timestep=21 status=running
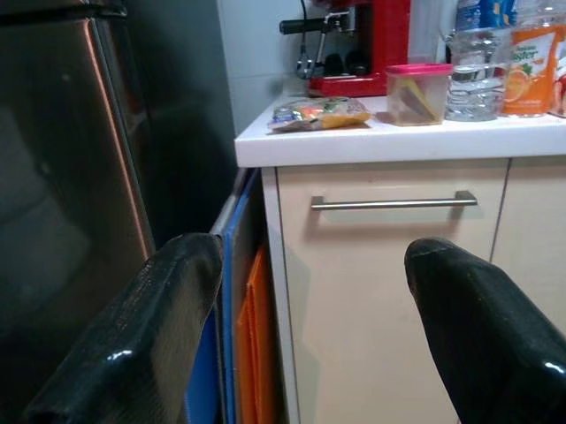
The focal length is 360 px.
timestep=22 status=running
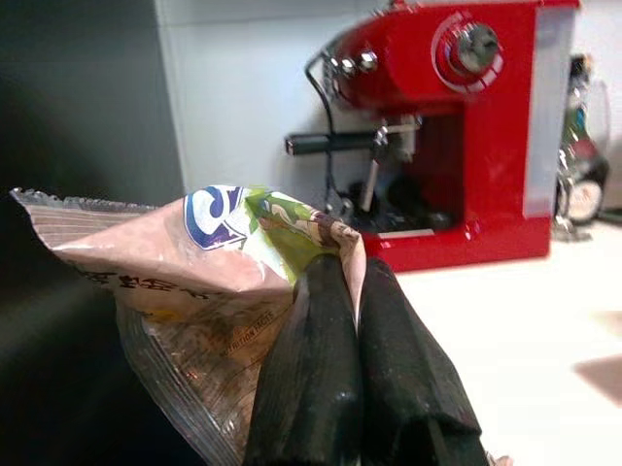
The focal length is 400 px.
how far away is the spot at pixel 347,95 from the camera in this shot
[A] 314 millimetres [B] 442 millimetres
[B] 442 millimetres

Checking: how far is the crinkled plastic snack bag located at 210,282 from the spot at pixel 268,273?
15 millimetres

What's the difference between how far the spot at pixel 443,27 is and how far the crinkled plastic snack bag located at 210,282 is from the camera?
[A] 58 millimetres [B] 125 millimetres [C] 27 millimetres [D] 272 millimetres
[D] 272 millimetres

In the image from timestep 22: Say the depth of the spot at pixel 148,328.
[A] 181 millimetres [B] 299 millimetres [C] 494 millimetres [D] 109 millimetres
[D] 109 millimetres

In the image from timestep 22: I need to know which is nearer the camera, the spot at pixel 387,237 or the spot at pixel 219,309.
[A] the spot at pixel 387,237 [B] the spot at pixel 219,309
[B] the spot at pixel 219,309

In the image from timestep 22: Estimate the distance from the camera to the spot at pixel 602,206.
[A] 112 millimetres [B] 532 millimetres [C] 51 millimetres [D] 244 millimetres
[B] 532 millimetres

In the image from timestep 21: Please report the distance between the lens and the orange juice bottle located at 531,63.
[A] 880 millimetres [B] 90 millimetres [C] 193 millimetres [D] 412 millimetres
[D] 412 millimetres

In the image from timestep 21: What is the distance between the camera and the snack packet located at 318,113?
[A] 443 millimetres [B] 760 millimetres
[A] 443 millimetres

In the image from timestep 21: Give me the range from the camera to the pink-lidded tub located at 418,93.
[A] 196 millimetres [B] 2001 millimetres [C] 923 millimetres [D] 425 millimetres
[D] 425 millimetres

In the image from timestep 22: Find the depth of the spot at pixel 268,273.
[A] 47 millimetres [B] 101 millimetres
[B] 101 millimetres

